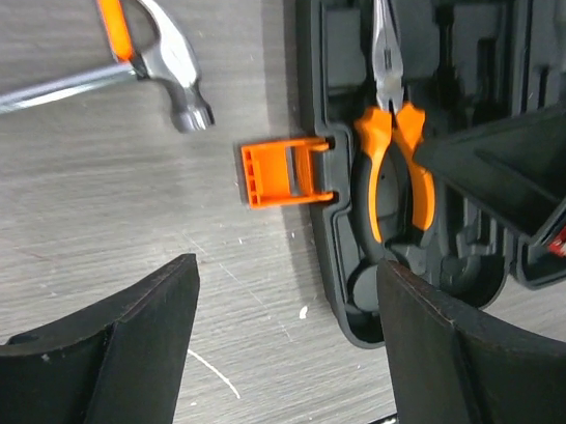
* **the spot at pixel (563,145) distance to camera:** 6.9 inches.
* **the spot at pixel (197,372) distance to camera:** 10.2 inches.
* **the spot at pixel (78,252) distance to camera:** 8.5 inches.
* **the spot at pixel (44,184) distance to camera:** 8.0 inches.
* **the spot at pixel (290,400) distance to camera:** 11.4 inches.
